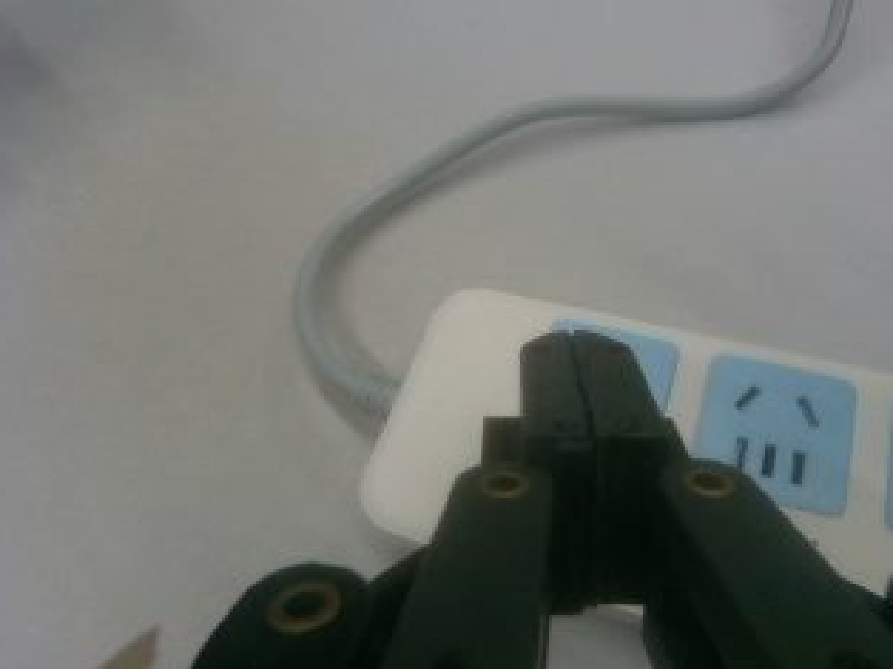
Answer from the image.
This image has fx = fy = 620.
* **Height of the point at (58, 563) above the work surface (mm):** 0
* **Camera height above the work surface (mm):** 173
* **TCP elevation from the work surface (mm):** 71
